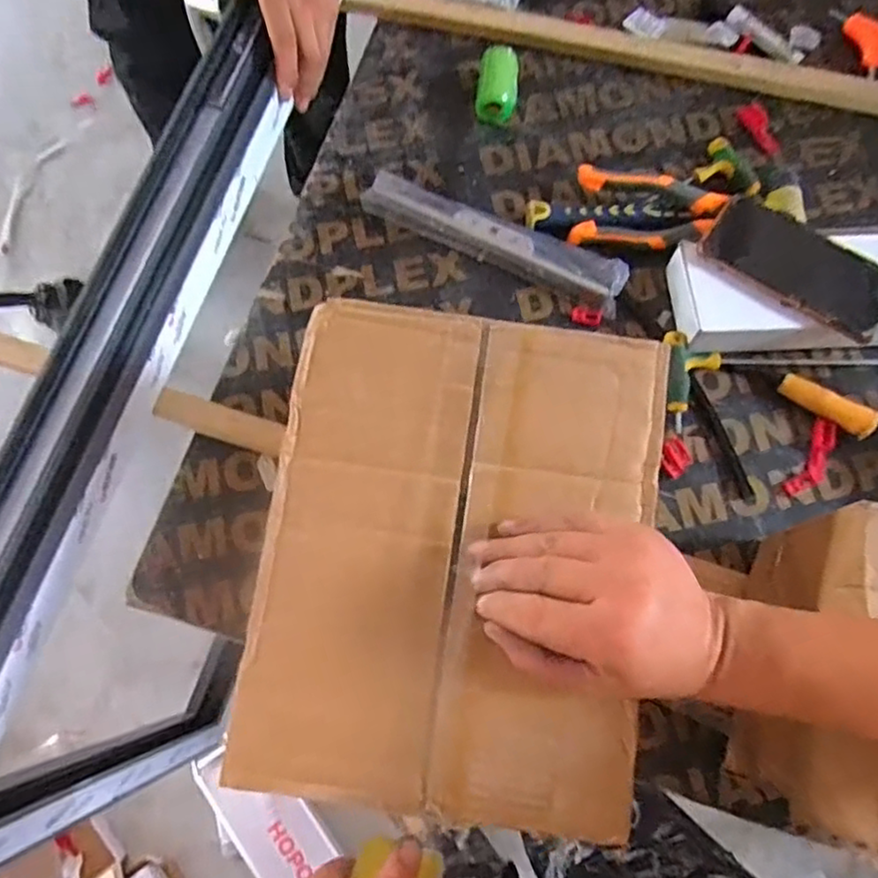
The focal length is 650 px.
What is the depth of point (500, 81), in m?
0.638
